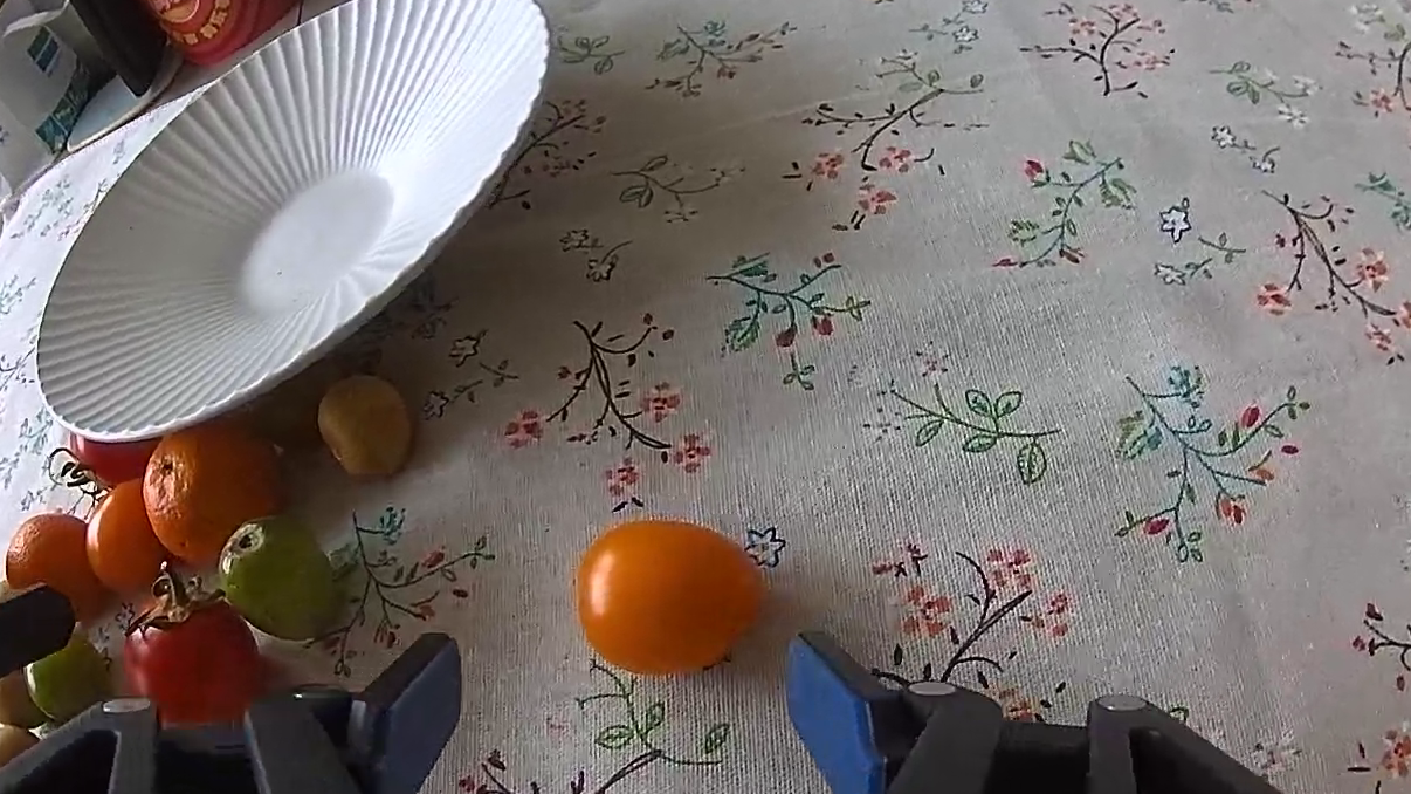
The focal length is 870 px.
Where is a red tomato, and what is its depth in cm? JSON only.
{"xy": [194, 658], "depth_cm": 18.6}
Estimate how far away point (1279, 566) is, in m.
0.144
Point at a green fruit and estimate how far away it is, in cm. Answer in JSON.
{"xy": [273, 569], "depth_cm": 19.4}
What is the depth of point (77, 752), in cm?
7.3
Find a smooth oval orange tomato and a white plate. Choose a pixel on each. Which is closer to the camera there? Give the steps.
Smooth oval orange tomato: pixel (669, 595), depth ≈ 16.6 cm
White plate: pixel (311, 183), depth ≈ 30.6 cm
Depths: 16.6 < 30.6
Closer to the camera: smooth oval orange tomato
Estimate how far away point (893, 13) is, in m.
0.269
